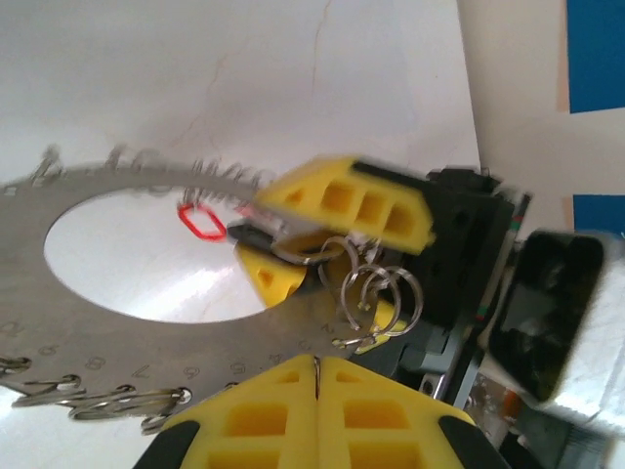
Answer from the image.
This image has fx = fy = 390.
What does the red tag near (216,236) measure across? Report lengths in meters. 0.024 meters
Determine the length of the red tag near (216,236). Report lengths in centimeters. That's around 4.2 centimeters.
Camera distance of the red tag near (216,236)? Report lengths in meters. About 0.328 meters.
